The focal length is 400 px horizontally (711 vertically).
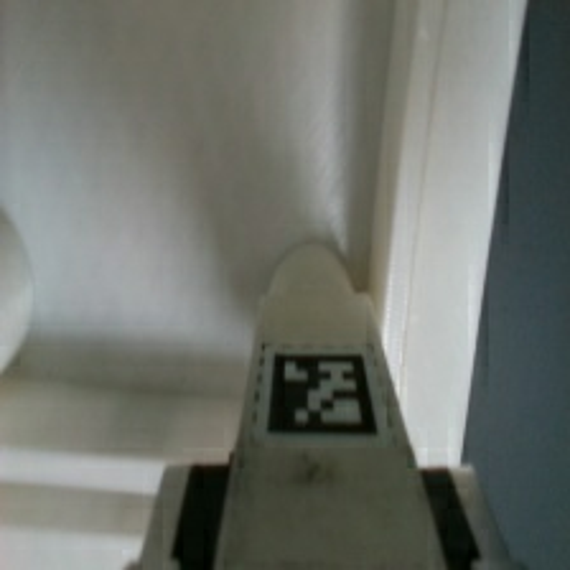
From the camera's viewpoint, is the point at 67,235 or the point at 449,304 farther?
the point at 67,235

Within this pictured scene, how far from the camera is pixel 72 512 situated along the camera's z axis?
0.128 m

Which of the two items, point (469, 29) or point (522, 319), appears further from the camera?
point (522, 319)

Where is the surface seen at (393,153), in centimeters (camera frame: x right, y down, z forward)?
(3.0, -2.1, 11.6)

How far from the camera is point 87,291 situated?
0.462 ft

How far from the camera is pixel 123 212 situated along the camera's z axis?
0.136 m

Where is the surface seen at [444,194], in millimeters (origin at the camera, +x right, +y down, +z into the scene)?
(43, -13, 111)

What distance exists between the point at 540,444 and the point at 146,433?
14.8cm

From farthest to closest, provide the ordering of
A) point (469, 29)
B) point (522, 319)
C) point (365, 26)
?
point (522, 319)
point (365, 26)
point (469, 29)

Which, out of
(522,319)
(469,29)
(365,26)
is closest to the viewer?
(469,29)

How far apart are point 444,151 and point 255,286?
0.217 feet

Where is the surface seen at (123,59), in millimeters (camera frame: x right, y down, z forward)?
(-53, -39, 128)

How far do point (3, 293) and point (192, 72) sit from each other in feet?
0.233

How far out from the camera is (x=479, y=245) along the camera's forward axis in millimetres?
113

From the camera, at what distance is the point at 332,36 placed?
12.7cm

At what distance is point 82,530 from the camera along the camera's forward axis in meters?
0.129

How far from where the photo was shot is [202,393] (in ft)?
0.484

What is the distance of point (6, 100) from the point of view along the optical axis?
0.424 ft

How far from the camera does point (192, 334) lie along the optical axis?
0.144 m

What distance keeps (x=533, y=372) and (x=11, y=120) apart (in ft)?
0.622

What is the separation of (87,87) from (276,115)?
0.060 metres

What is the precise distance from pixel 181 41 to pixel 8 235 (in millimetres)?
68
